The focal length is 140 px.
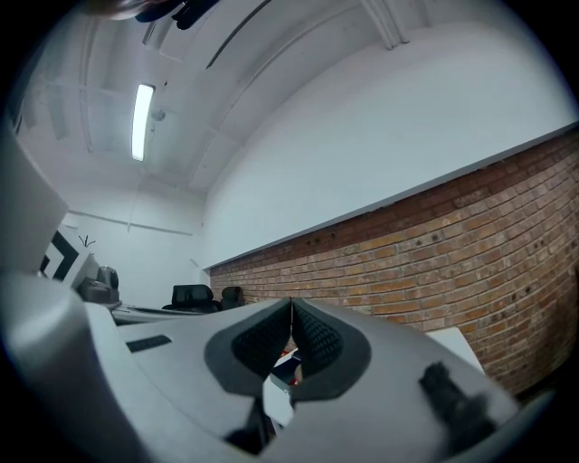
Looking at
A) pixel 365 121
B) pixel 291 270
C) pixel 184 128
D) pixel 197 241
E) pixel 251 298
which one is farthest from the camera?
pixel 197 241

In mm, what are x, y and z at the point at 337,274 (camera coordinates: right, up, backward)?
(281, -261, -790)

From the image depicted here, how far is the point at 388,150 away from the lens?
21.58 inches

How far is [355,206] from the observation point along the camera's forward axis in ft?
2.11

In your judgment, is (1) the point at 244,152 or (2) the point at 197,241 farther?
(2) the point at 197,241

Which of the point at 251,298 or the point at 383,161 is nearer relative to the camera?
the point at 383,161

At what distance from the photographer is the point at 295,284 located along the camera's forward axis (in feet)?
3.26

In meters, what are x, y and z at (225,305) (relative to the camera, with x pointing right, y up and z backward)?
(-0.765, -0.857, -1.392)

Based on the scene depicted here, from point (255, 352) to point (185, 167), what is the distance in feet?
10.99

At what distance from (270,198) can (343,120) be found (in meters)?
0.81

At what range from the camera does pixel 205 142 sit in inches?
73.23

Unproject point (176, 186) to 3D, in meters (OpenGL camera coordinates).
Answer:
(-2.629, 1.029, -2.521)

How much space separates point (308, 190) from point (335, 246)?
0.40m

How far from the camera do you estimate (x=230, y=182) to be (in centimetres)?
194.1

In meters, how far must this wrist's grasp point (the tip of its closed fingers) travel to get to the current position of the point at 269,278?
1.17

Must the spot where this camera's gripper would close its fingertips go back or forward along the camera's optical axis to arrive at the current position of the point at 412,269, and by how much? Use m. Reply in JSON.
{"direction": "forward", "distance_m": 0.418}

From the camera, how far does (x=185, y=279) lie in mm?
2167

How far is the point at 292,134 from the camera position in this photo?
1.09 meters

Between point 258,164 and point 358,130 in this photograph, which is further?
point 258,164

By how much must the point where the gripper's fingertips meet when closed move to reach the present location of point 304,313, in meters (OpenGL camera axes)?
(0.016, -0.003, 0.021)

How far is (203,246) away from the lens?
2492mm

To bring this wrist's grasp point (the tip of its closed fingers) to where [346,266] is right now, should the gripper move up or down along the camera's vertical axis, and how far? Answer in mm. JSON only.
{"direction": "down", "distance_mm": 152}

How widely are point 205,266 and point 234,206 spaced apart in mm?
1372

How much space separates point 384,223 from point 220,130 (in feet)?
7.59

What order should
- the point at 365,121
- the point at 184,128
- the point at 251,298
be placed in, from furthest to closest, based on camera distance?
the point at 184,128 > the point at 251,298 > the point at 365,121

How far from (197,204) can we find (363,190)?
336.8cm

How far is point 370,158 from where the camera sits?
61.3 cm
